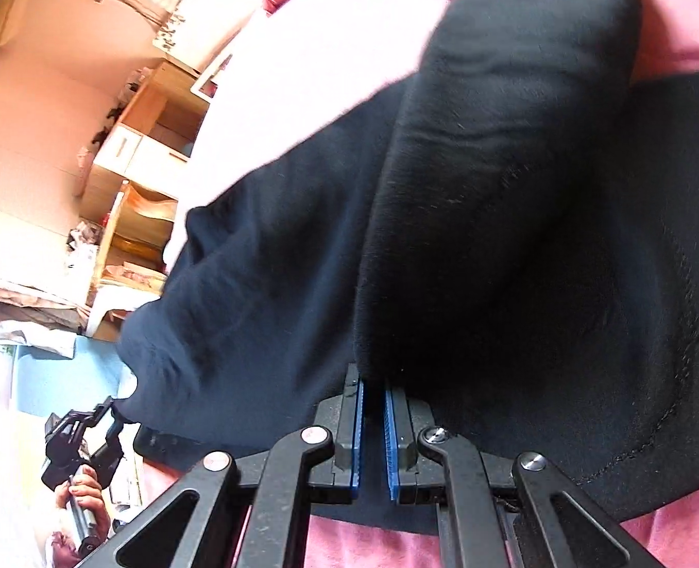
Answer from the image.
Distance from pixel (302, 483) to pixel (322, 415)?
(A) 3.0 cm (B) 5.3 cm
A
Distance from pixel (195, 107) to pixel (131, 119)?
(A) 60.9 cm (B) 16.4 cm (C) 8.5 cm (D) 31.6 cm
A
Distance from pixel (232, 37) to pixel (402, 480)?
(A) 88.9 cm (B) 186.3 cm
B
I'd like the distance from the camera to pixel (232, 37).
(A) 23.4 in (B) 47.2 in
B
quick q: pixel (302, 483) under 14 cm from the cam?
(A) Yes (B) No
A
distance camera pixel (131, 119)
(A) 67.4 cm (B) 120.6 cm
B
